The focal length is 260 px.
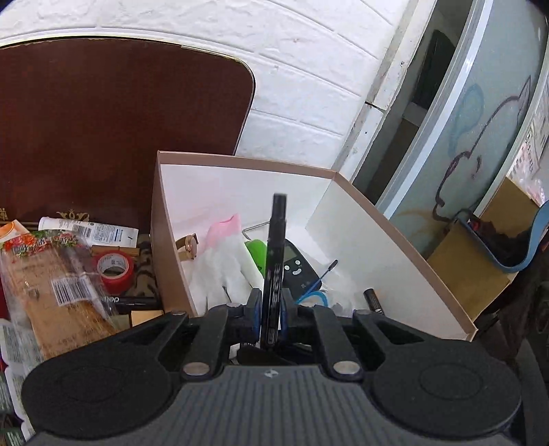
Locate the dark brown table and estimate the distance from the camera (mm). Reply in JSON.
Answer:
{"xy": [103, 120], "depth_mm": 200}

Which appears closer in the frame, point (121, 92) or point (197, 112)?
point (121, 92)

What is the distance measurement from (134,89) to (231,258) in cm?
19.5

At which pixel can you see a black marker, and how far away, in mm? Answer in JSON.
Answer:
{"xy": [275, 261], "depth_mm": 123}

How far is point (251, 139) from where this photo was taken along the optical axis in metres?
0.340

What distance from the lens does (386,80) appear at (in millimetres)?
325

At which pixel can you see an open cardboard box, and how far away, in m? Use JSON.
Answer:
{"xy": [240, 161], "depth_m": 0.288}

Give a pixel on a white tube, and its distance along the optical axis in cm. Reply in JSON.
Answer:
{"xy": [89, 232], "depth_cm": 24.9}

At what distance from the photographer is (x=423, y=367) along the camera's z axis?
53mm

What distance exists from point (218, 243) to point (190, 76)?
173 mm

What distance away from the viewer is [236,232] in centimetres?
28.4

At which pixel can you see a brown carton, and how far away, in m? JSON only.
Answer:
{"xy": [474, 271], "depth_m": 0.660}

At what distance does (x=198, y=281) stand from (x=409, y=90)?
1921 millimetres

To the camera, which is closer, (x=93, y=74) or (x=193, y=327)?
(x=193, y=327)

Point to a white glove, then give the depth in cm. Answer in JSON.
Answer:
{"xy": [220, 271], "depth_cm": 23.5}

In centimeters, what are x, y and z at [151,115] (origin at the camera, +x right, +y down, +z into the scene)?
(-12.1, -12.0, 22.0)

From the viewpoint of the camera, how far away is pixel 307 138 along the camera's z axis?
374mm

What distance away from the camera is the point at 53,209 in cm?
22.9

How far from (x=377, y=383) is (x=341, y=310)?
0.251 meters

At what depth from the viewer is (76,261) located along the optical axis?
180 millimetres

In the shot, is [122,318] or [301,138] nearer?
[122,318]

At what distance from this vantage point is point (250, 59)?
0.856ft

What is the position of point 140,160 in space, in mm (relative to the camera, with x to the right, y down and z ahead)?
(-143, -80, 246)
